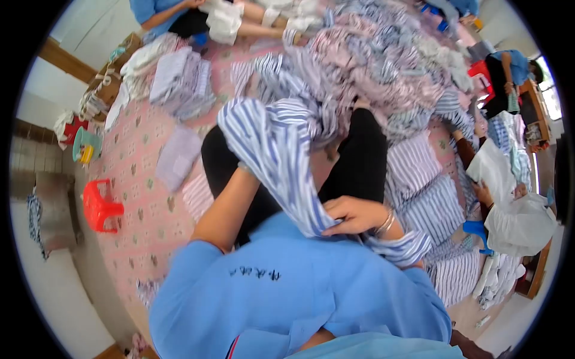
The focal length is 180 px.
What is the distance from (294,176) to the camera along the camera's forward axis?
12.19 inches

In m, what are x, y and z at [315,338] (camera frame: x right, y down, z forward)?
(0.029, 0.178, 0.147)

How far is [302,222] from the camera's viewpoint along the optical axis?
0.299 metres

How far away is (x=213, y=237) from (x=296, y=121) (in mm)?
286

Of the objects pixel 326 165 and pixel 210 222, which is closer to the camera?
pixel 210 222

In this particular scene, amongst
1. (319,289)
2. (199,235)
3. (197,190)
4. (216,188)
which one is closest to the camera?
(319,289)

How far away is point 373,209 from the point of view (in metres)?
0.304

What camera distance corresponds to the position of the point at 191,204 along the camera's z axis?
802 mm

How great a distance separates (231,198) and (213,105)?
0.721 m

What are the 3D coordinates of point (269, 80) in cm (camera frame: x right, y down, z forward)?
(-8.4, -41.7, 68.5)

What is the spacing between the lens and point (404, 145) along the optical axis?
0.720m

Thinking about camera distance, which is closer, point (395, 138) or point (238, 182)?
point (238, 182)

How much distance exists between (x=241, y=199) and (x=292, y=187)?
4.54 inches

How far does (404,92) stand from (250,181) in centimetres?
74.3

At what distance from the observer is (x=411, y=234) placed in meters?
0.320

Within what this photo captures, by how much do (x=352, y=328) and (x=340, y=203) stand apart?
0.208m

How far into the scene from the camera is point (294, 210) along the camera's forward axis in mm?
307

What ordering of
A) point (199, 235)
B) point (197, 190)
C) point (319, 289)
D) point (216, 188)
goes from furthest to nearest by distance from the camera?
point (197, 190)
point (216, 188)
point (199, 235)
point (319, 289)

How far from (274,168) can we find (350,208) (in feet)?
0.493

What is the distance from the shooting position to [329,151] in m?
0.821

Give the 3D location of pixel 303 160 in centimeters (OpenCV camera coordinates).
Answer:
(2.5, -3.4, 32.3)

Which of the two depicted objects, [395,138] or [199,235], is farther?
[395,138]

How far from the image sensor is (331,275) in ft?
0.699
